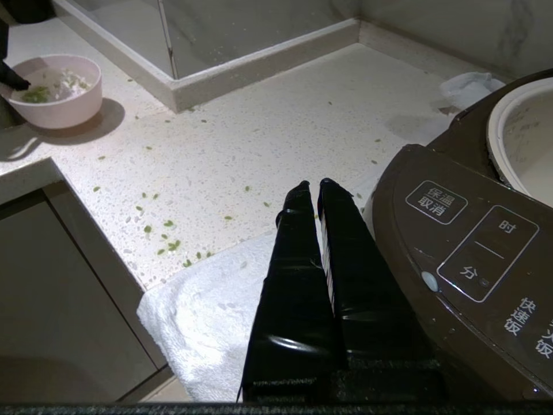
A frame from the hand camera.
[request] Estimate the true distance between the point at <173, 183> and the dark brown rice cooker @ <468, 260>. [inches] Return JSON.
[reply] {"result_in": 14.7}
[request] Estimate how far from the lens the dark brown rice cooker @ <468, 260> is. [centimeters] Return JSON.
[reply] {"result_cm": 13.7}
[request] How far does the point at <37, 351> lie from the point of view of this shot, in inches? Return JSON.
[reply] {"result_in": 27.0}
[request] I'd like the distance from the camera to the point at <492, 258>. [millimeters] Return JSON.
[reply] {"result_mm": 136}
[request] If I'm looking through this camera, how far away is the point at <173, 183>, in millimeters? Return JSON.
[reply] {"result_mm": 451}
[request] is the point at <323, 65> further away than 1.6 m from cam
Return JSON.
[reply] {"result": false}
